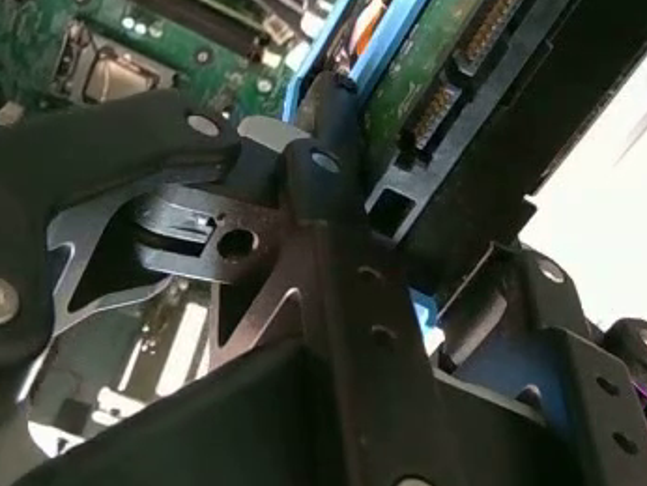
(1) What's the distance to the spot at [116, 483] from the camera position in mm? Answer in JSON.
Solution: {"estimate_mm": 63}
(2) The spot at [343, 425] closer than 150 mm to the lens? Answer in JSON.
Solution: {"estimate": true}
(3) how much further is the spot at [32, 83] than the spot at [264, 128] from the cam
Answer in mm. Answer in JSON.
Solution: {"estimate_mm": 313}
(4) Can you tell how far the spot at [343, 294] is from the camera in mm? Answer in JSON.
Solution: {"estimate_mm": 88}
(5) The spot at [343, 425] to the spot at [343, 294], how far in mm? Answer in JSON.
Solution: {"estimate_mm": 20}
